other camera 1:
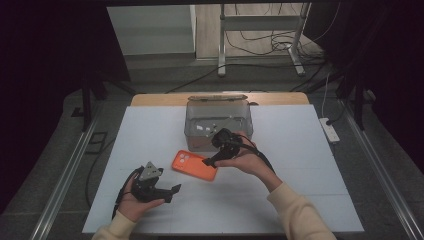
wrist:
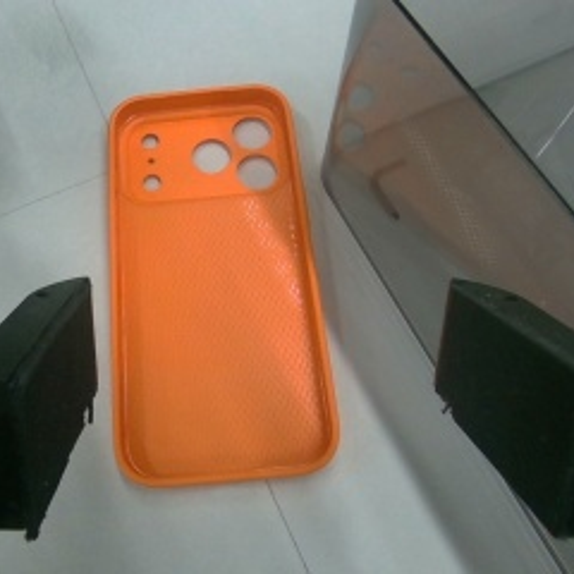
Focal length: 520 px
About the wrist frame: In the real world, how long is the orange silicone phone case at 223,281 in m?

0.156 m

